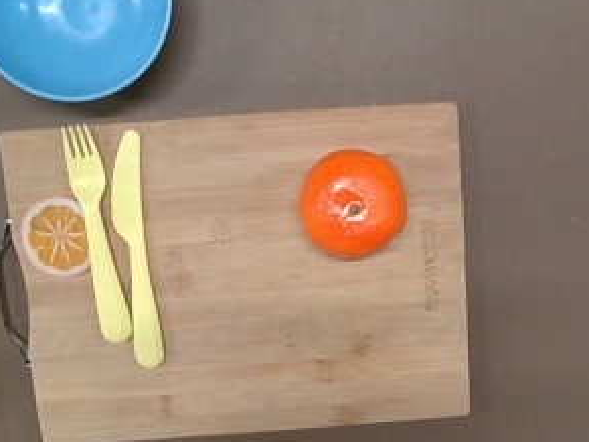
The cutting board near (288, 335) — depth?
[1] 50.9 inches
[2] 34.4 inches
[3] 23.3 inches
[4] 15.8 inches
3
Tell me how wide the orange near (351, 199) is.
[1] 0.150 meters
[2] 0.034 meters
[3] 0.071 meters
3
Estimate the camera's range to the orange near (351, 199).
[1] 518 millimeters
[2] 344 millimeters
1
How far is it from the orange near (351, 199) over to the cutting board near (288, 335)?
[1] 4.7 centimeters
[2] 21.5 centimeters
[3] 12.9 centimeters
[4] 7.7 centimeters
3
